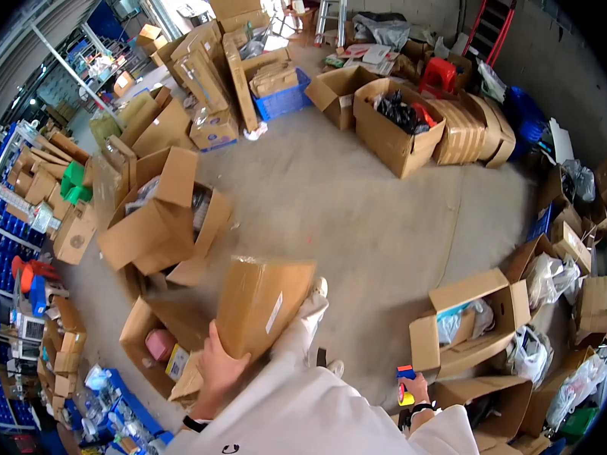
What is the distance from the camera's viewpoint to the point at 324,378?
1.715 feet

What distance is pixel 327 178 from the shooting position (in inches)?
65.00

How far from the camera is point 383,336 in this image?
1192 millimetres

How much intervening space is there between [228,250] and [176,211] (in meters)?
0.596

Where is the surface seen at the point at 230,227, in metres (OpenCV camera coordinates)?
(-0.527, -0.003, 1.635)

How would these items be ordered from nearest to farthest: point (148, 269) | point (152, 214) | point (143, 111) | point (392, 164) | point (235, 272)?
1. point (235, 272)
2. point (152, 214)
3. point (148, 269)
4. point (392, 164)
5. point (143, 111)

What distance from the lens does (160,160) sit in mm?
1268

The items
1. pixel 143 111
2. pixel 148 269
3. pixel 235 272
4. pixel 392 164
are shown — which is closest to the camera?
pixel 235 272

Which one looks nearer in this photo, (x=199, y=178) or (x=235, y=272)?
(x=235, y=272)

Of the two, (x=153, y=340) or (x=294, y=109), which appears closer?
(x=153, y=340)

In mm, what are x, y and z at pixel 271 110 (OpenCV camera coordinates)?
(-264, -1015, 1824)

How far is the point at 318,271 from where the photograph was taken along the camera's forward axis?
1378mm

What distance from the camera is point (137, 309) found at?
94.1 cm

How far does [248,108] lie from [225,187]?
0.676 meters

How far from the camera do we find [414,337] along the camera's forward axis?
966 mm

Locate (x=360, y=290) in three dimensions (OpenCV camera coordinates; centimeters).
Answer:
(33.7, 36.3, 129.7)

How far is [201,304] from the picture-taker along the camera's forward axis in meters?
1.222

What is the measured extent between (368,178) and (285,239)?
2.371ft

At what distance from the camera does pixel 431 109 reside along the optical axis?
114.1cm

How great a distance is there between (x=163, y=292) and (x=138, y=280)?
32.3 centimetres

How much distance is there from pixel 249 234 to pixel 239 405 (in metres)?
1.361

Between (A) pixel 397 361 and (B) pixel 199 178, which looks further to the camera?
(B) pixel 199 178

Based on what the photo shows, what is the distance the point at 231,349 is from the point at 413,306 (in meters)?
1.151
